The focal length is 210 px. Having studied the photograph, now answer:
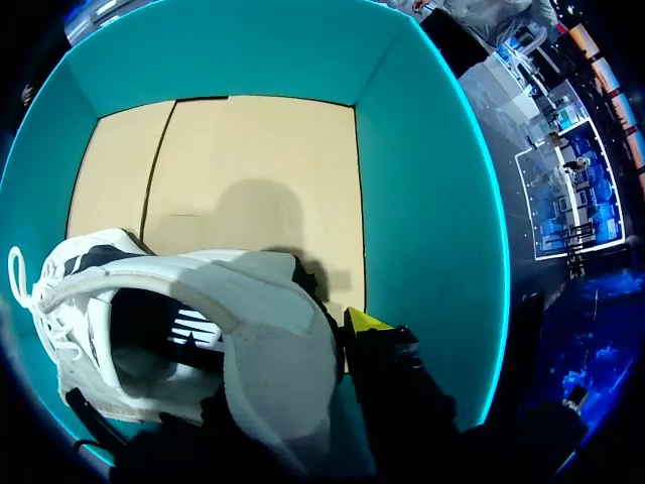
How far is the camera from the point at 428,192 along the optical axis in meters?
0.11

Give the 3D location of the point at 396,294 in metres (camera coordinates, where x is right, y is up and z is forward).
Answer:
(0.049, -0.044, 0.140)

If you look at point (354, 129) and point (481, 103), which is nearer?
point (354, 129)

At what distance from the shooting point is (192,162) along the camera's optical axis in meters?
0.17

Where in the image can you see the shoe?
(150, 277)

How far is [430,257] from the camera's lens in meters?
0.11

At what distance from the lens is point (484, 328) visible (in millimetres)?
68

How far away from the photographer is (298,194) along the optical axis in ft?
0.62

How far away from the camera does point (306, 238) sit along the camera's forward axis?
0.601 feet

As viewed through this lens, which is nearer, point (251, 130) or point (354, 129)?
point (251, 130)

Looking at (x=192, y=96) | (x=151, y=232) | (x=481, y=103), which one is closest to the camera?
(x=151, y=232)

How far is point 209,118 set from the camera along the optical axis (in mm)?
174

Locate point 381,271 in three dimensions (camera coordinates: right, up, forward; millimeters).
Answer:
(42, -31, 162)

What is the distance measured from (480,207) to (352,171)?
144 mm

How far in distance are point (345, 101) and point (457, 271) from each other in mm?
211

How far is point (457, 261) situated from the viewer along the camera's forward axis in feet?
0.30

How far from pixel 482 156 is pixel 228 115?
0.22m

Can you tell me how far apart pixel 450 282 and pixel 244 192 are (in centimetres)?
16.9
